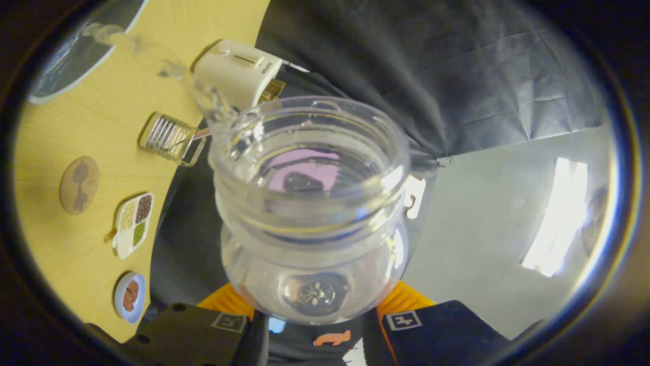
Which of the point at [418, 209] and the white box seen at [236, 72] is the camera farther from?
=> the point at [418, 209]
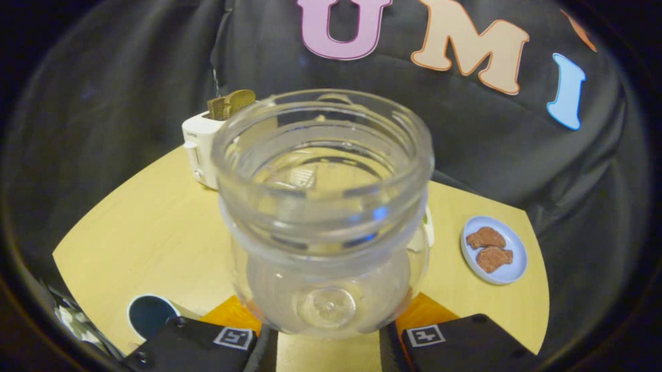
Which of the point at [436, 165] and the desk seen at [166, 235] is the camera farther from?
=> the point at [436, 165]
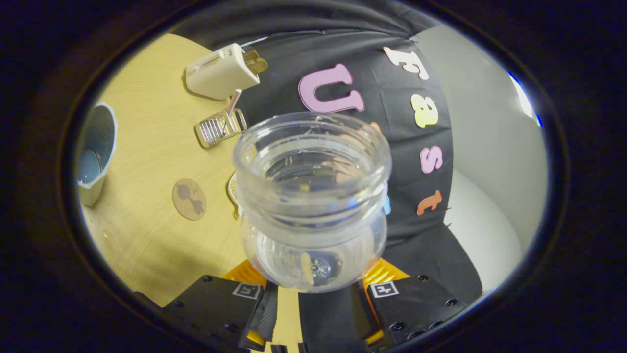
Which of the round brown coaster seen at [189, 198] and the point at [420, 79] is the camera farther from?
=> the point at [420, 79]
